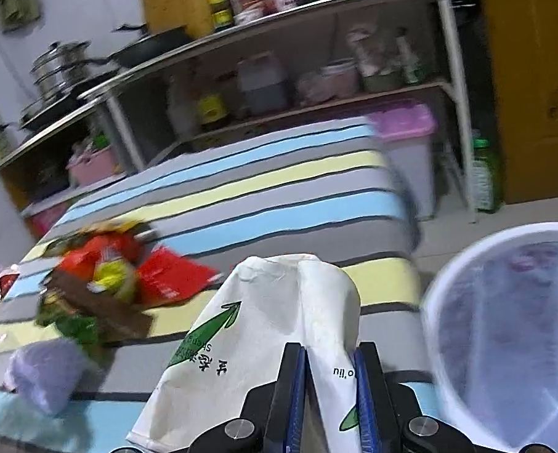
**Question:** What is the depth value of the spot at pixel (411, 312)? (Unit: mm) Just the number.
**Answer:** 208

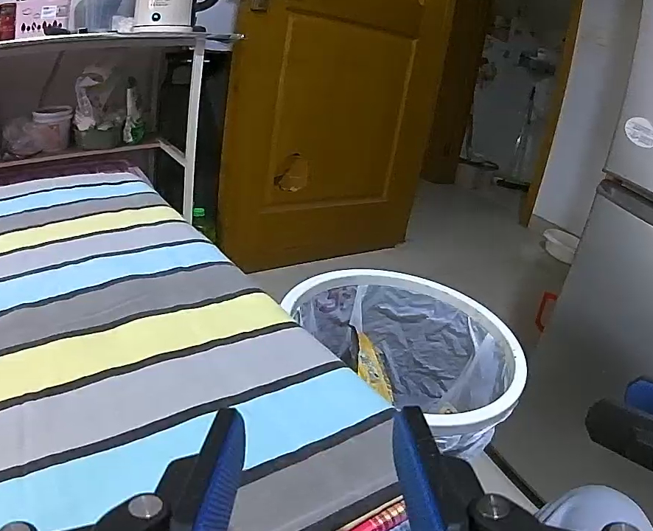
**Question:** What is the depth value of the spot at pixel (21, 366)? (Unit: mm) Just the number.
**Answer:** 231

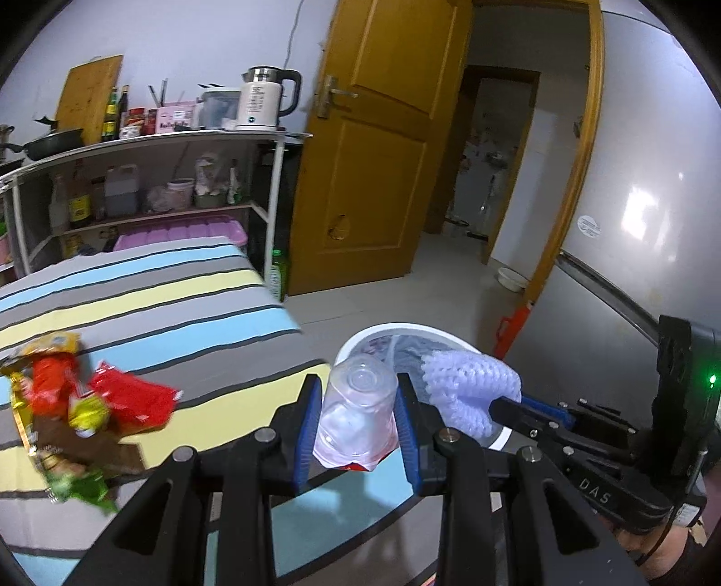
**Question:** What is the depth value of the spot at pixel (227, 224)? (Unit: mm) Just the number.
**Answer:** 1060

